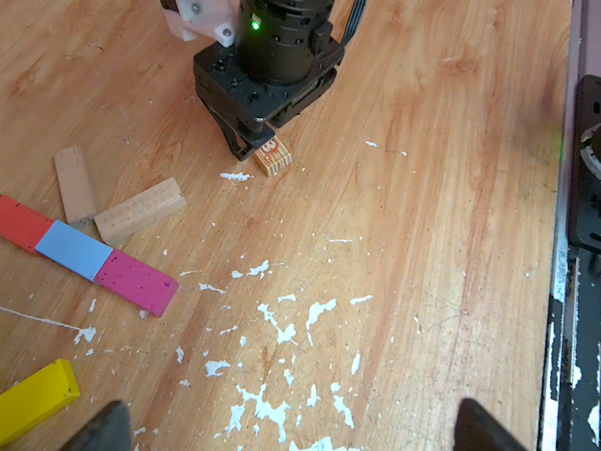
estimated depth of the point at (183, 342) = 28.8 centimetres
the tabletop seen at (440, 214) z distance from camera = 33.9 centimetres
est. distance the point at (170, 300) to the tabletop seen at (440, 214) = 24.9 centimetres
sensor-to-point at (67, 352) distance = 28.1 centimetres
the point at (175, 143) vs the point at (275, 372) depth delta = 7.4 centimetres
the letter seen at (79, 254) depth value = 29.7 centimetres
